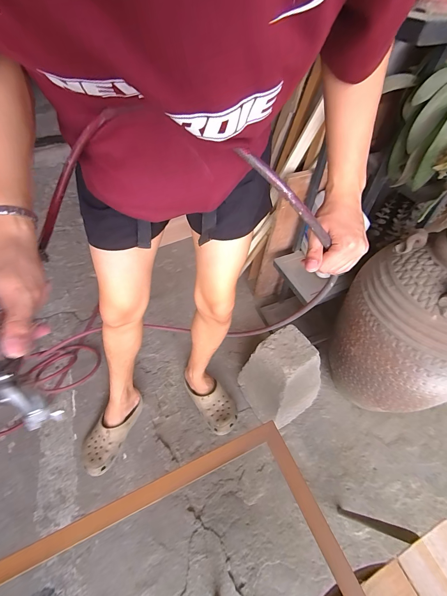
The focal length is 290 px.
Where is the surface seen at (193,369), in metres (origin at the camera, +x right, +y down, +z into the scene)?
(-0.095, 0.228, 0.913)

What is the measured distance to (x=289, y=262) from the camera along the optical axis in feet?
3.034

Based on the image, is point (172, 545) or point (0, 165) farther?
point (172, 545)

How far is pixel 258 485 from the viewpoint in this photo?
2.776 feet

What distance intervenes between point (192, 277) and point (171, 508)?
2.912 ft

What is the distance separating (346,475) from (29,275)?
0.975 m

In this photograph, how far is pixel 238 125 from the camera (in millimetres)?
265

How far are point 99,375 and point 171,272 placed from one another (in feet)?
1.853

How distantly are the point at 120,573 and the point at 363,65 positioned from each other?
1.109 m

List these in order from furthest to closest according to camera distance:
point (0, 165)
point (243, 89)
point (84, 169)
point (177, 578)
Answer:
point (177, 578), point (84, 169), point (0, 165), point (243, 89)

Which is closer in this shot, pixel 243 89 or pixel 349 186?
pixel 243 89

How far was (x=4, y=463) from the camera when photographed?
869 millimetres

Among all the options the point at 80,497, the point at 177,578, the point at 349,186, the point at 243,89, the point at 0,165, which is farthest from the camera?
the point at 80,497

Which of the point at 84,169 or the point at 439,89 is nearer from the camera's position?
the point at 84,169

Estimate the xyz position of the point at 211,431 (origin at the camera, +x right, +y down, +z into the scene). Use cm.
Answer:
(-3.8, 43.2, 92.6)

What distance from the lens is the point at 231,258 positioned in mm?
578

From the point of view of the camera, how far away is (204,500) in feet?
2.702

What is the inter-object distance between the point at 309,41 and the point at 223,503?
3.260 feet

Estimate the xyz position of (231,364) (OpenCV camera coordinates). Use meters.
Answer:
(0.029, 0.252, 1.079)

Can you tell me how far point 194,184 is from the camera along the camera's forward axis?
0.378m

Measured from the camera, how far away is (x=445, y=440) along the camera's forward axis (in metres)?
0.929

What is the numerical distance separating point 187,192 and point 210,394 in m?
0.713

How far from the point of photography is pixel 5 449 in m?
0.887
